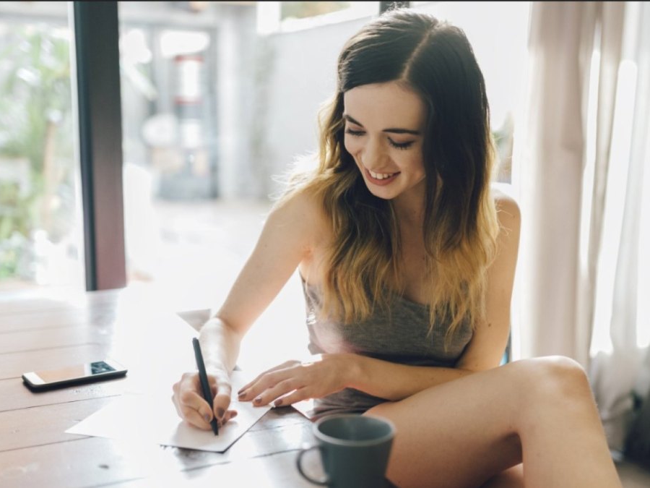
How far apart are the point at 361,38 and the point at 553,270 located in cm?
149

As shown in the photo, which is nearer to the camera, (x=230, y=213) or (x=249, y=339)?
(x=249, y=339)

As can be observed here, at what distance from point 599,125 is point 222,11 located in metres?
1.30

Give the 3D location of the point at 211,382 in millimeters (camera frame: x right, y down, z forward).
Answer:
(-159, 193, 1043)

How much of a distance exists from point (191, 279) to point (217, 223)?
21 cm

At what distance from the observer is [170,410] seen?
1.04m

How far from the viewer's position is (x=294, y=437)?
969 mm

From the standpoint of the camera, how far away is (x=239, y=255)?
2631mm

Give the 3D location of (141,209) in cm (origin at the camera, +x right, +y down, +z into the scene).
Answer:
(-59, -11, 240)

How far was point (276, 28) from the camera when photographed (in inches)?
97.8

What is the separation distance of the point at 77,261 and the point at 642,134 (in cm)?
192

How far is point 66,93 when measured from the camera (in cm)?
222

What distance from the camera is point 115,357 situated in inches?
50.5

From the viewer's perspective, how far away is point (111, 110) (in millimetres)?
2197

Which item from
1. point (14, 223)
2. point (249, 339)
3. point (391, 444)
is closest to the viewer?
point (391, 444)

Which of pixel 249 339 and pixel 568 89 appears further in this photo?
pixel 568 89

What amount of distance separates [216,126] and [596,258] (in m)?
1.37

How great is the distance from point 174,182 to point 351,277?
1264 millimetres

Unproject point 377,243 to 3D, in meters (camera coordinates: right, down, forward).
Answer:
(0.10, 0.00, 1.37)

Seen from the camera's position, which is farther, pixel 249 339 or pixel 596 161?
pixel 596 161

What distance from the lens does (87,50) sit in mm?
2122

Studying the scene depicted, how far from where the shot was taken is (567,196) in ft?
8.07

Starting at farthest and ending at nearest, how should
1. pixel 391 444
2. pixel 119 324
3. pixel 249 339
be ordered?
1. pixel 249 339
2. pixel 119 324
3. pixel 391 444
